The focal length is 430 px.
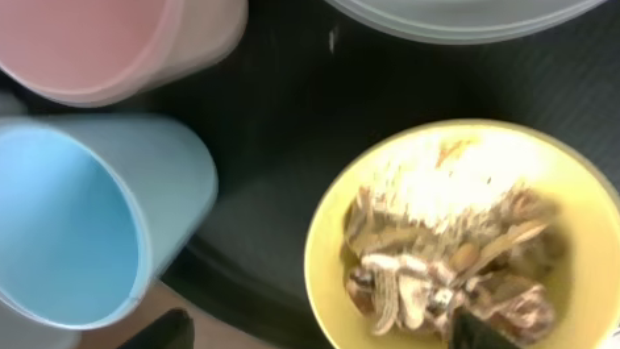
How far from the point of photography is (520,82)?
0.181m

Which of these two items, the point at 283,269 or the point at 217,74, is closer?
the point at 217,74

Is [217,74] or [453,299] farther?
[217,74]

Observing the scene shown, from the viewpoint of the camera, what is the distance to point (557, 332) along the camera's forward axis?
16.9 cm

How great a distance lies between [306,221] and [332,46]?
3.47 inches

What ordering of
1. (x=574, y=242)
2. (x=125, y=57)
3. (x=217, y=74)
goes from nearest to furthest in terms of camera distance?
(x=125, y=57), (x=574, y=242), (x=217, y=74)

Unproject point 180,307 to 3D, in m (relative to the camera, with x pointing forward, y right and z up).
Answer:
(0.256, -0.077, -0.079)

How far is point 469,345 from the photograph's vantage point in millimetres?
82

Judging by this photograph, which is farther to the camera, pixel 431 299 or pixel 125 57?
pixel 431 299

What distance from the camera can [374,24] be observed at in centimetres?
18.6

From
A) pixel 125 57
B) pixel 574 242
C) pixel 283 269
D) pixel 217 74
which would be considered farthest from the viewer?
pixel 283 269

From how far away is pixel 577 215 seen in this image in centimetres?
17.2

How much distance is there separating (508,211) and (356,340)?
8.8cm

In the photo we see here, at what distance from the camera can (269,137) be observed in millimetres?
213

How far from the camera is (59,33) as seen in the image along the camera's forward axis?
14.3 cm

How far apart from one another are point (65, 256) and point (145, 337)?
0.124m

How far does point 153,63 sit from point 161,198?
4.9 cm

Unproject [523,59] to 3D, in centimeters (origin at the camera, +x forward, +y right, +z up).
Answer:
(17.9, 9.1, 4.9)

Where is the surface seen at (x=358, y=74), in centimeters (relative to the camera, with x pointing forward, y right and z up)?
(19.5, 2.2, 4.6)

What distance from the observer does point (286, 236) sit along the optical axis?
0.744ft

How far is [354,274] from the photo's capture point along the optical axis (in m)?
0.194

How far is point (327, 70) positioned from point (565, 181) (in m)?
0.112

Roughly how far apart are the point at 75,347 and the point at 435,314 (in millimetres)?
237
